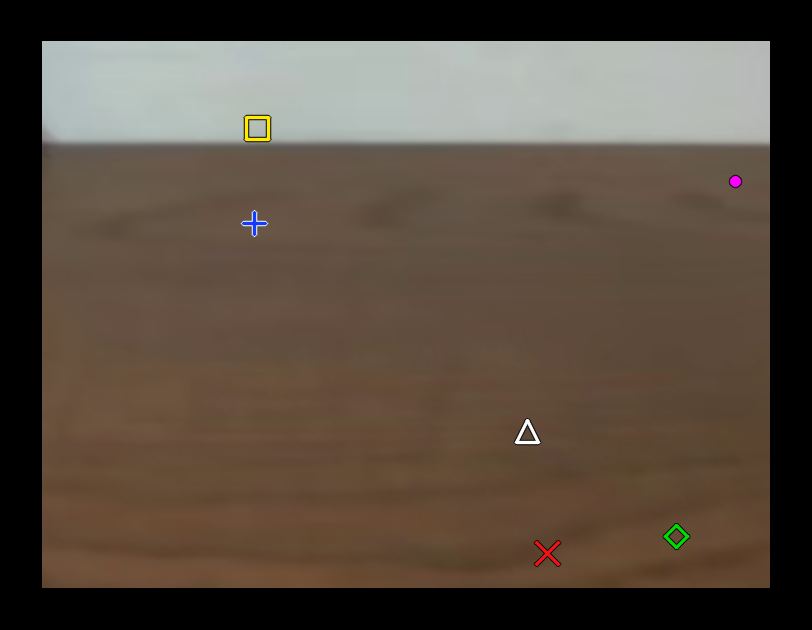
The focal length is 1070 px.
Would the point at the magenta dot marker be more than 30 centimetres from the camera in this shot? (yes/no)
Yes
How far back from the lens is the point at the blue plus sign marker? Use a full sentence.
In camera coordinates, the point at the blue plus sign marker has a depth of 51.3 centimetres.
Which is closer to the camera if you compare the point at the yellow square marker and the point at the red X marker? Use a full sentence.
Of the point at the yellow square marker and the point at the red X marker, nearest the camera position is the point at the red X marker.
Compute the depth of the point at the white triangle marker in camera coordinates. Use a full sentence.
The point at the white triangle marker is at a depth of 38.0 centimetres.
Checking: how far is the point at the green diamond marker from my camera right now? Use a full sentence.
Along the camera's viewing axis, the point at the green diamond marker is 33.5 centimetres out.
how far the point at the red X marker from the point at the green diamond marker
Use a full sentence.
The distance separating the point at the red X marker and the point at the green diamond marker is roughly 4.2 centimetres.
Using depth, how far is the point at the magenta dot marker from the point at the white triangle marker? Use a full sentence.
From the point at the magenta dot marker to the point at the white triangle marker it is 24.9 centimetres.
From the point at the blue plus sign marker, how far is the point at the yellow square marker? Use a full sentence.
distance from the point at the blue plus sign marker to the point at the yellow square marker is roughly 9.7 centimetres
